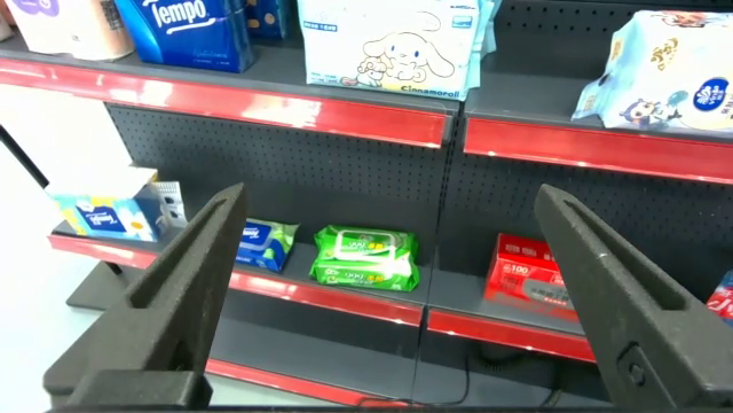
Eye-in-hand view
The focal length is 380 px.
If the gripper picked up the cartoon-printed tissue pack at 385,45, would it bring it closer to the camera or farther from the camera to place it at the green wipes pack at 364,258?
=> farther
Which direction, right or left, gets the cartoon-printed tissue pack at 385,45 over to the red box at 525,285?
=> right
I'm trying to figure out the layout here. Is the red box at 525,285 on the left or the right of the green wipes pack at 364,258 in the photo?
=> right
